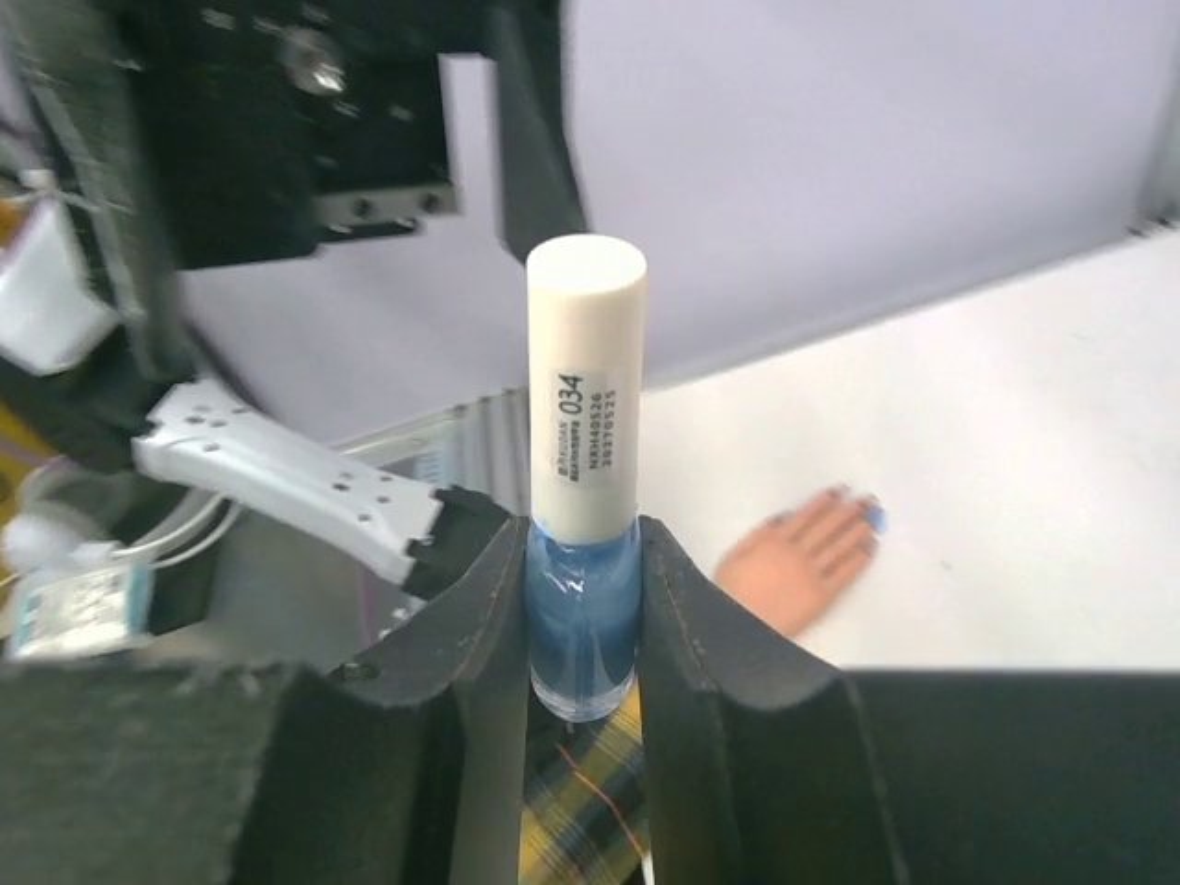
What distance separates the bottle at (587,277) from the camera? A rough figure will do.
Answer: Looks like 9 cm.
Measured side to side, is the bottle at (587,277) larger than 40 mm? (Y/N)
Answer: N
